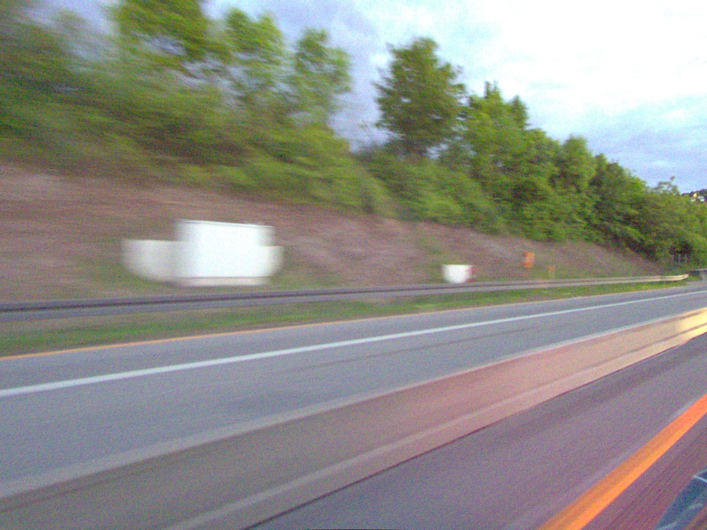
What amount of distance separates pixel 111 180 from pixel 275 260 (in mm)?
6868

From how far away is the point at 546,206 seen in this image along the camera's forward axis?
33368 millimetres

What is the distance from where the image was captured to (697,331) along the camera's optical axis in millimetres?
8889

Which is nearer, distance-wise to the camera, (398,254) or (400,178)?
(398,254)

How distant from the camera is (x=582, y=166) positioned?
37.2m

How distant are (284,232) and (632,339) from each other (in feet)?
45.9

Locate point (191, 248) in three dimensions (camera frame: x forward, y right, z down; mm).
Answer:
(13011, -4804, -455)

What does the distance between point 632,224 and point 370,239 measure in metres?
36.8

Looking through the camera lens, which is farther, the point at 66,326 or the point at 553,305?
the point at 553,305

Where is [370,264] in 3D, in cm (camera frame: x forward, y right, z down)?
(1898, 71, -3)

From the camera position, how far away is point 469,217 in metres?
29.0

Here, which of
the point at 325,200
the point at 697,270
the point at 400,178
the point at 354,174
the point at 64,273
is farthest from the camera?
the point at 697,270

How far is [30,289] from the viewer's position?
34.9ft

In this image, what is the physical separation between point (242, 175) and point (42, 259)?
8926 millimetres

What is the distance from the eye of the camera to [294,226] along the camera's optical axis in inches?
751

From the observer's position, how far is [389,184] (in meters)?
28.6

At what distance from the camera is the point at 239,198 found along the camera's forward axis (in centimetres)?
1930

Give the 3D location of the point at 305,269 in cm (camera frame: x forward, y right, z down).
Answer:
(1701, -187, 16)

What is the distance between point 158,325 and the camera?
9.71 m

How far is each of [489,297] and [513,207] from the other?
21033 mm

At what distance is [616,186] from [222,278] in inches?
1605

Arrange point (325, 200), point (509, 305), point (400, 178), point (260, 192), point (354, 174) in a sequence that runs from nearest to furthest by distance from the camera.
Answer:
point (509, 305)
point (260, 192)
point (325, 200)
point (354, 174)
point (400, 178)

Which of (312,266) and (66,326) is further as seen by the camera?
(312,266)
